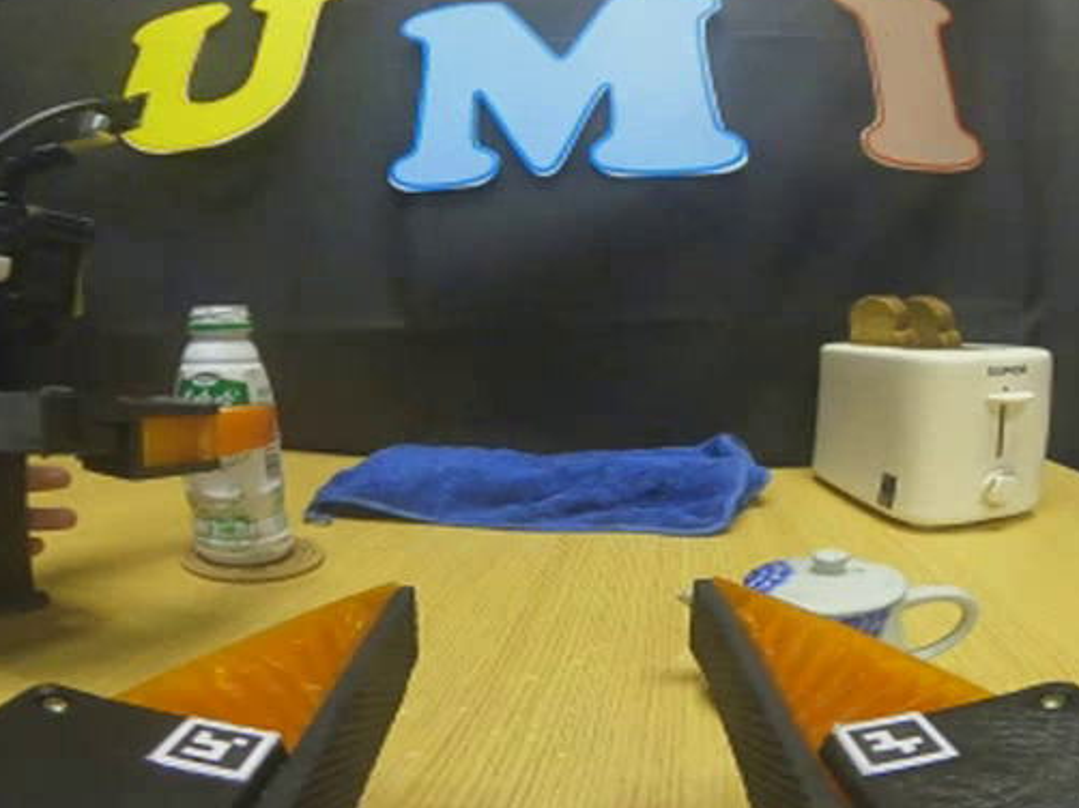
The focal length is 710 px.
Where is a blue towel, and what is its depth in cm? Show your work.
Position in the image: (473, 486)
Opposite edges: (314, 497), (765, 482)
Size in pixels = √((765 - 314)² + (497 - 482)²) = 451 px
True size ≈ 36.0 cm
Depth = focal length · true size / size in pixels = 710 · 36.0 / 451 = 56.7 cm
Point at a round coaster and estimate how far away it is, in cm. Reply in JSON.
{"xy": [301, 557], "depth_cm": 43.4}
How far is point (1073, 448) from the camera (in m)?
0.573
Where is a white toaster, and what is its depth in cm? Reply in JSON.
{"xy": [931, 417], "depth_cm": 41.4}
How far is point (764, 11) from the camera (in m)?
0.606
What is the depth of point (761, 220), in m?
0.627
